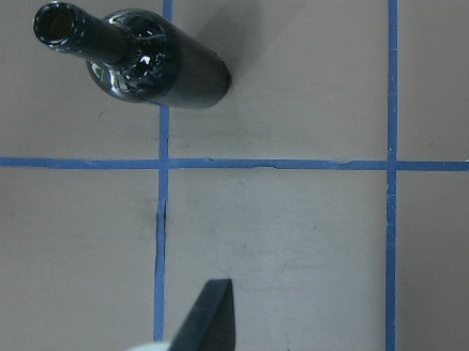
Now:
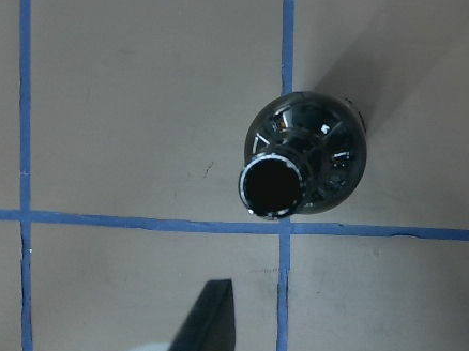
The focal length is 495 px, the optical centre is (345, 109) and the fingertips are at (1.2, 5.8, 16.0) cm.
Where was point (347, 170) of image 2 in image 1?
[163, 64]
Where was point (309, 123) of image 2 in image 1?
[135, 28]
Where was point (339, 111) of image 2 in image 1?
[167, 29]
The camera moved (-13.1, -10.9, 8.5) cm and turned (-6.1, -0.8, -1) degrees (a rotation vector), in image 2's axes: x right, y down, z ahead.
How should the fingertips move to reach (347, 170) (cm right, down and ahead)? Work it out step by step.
Same point in image 1: (163, 64)
Lens distortion: small
Without the rotation = (163, 64) rotated by (6.1, 0.8, 1) degrees = (169, 7)
Disparity in x = 169 − 347 = -178 px
Pixels from centre = 169 − 345 = -176 px
Depth = (focal length × move right − pixels from centre × move ahead) / disparity = (495 × (-13.1) − (-176) × 8.5) / (-178) = (-6484.5 − (-1496)) / (-178) = -4988.5 / (-178) = 28.0 cm
Right of the camera = (x − centre x) × depth / focal length = (347 − 345) × 28.0 / 495 = 0.1 cm
Down from the camera = (y − centre y) × depth / focal length = (170 − 109) × 28.0 / 495 = 3.5 cm
Offset = (right, down, depth) − fingertips = (0.1, 3.5, 28.0) − (1.2, 5.8, 16.0) = (-1.1, -2.3, 12.0) cm
If I closed now, would that point be between the fingertips? no
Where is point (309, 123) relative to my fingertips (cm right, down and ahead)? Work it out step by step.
Same point in image 1: (135, 28)
Lens distortion: small
Without the rotation = (135, 28) rotated by (6.1, 0.8, 1) degrees = (140, -30)
Disparity in x = 140 − 309 = -169 px
Pixels from centre = 140 − 345 = -205 px
Depth = (focal length × move right − pixels from centre × move ahead) / disparity = (495 × (-13.1) − (-205) × 8.5) / (-169) = (-6484.5 − (-1742.5)) / (-169) = -4742 / (-169) = 28.1 cm
Right of the camera = (x − centre x) × depth / focal length = (309 − 345) × 28.1 / 495 = -2.0 cm
Down from the camera = (y − centre y) × depth / focal length = (123 − 109) × 28.1 / 495 = 0.8 cm
Offset = (right, down, depth) − fingertips = (-2.0, 0.8, 28.1) − (1.2, 5.8, 16.0) = (-3.2, -5.0, 12.1) cm
If I closed now, would that point be between the fingertips? no
